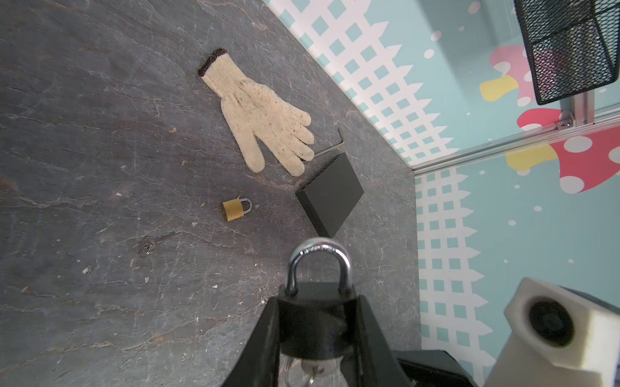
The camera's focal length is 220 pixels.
Along the viewing direction, how far away is the spot at (230, 358)?
[a] 158 millimeters [b] 260 millimeters
-> b
If I'm looking through this camera, how far away is the padlock seen at (317, 321)?
[a] 22 millimeters [b] 148 millimeters [c] 41 millimeters [d] 78 millimeters
-> d
Let me know the depth of the spot at (408, 143).
[a] 405 millimeters [b] 761 millimeters
-> b
Hey, which is nearer the camera, the spot at (523, 364) or the spot at (530, 118)?
[a] the spot at (523, 364) [b] the spot at (530, 118)
-> a
Guess how far the spot at (423, 285) is from the lens.
[a] 1381 millimeters [b] 343 millimeters [c] 2771 millimeters [d] 688 millimeters
-> d
Answer this for the image: the spot at (493, 215) closer to the camera than the spot at (281, 44)?
[a] No [b] Yes
-> a
